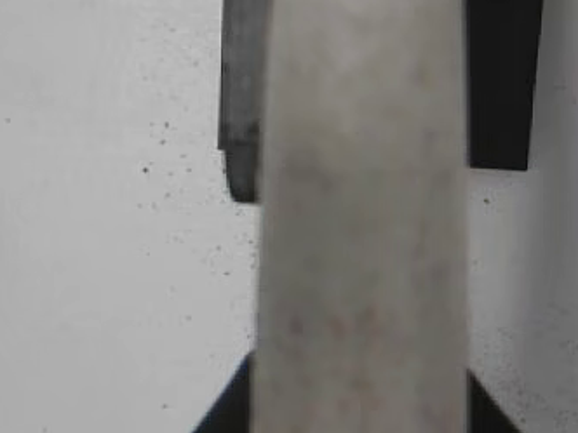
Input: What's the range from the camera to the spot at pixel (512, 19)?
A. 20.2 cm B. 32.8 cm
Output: A
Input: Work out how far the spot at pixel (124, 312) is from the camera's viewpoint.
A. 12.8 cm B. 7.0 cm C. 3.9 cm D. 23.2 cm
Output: D
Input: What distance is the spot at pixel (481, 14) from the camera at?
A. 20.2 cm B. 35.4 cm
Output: A
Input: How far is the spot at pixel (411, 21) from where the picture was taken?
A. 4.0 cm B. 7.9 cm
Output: B
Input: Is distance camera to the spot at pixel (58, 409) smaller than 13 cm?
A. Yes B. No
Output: B
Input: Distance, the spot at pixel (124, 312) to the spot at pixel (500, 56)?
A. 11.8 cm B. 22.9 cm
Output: A
